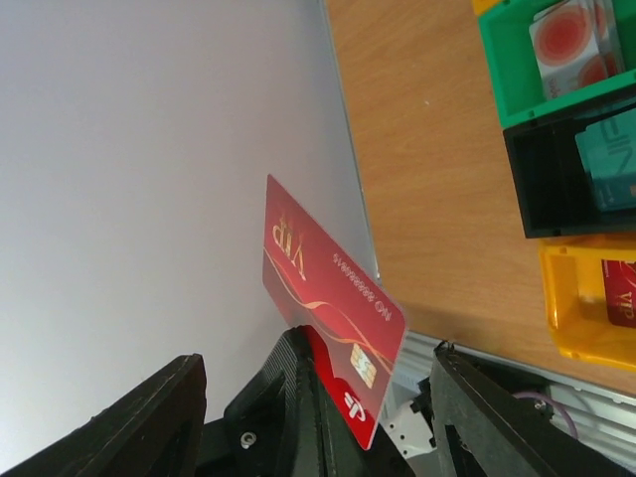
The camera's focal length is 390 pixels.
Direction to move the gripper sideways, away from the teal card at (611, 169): left.
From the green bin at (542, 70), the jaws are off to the left as seen in the photo.
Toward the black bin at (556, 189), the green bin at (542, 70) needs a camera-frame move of 34 mm to the right, 121 mm down and 30 mm forward.
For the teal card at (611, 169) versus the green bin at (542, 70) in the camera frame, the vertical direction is down.
